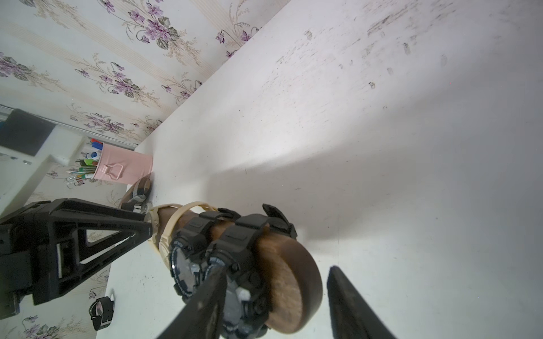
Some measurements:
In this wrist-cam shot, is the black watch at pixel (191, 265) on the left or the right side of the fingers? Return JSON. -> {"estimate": "left"}
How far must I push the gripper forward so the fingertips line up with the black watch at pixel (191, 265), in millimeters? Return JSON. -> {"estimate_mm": 35}
